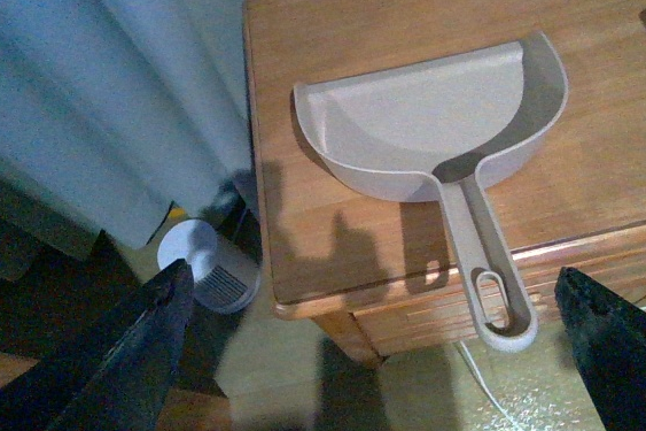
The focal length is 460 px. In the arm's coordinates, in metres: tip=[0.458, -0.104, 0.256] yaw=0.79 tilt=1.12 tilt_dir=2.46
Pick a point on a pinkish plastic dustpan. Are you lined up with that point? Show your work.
Pinkish plastic dustpan: at (426, 121)
Where the gripper would land if lowered vertically: (410, 417)
Offset right in the picture ≈ 0.032 m
Offset up in the picture ≈ 0.239 m
Picture right, in the arm's axes = (cos(yaw), sin(yaw)) = (cos(0.79), sin(0.79)) = (0.704, 0.710)
Picture up, in the arm's axes = (-sin(yaw), cos(yaw)) = (-0.710, 0.704)
Move = offset right × picture right + offset up × picture up = 0.032 × (0.704, 0.710) + 0.239 × (-0.710, 0.704) = (-0.147, 0.191) m
Target = tip + move = (0.458, -0.104) + (-0.147, 0.191) = (0.311, 0.087) m
Distance to move = √((-0.147)² + 0.191²) = 0.241 m
Lined up (within 0.02 m)? 0.241 ≥ 0.02, so no
